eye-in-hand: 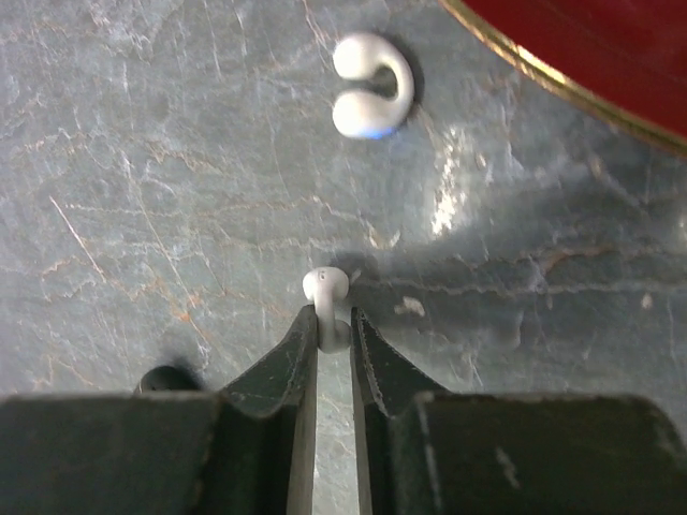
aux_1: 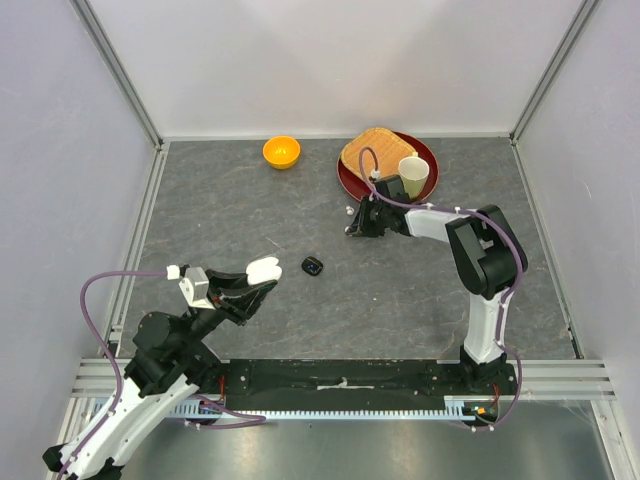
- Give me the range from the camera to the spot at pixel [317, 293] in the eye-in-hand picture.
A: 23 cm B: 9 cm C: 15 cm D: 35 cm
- C
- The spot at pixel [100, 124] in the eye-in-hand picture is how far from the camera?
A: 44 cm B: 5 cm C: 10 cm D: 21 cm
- D
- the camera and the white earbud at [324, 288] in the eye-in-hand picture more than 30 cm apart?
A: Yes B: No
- B
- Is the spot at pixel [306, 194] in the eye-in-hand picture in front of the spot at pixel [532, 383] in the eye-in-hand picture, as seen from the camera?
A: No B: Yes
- A
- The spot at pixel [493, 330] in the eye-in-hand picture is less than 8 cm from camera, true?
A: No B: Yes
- A
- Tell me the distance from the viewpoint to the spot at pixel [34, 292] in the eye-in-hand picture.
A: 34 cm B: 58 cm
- A
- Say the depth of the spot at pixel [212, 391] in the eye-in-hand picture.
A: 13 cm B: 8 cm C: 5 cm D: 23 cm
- D
